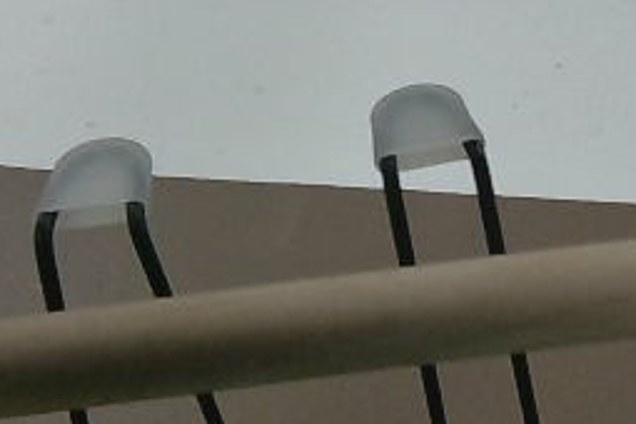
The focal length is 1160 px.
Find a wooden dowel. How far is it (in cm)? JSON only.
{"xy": [258, 340], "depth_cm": 15.8}
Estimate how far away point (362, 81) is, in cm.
67.8
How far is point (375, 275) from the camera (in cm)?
16.2
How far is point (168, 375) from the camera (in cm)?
15.8
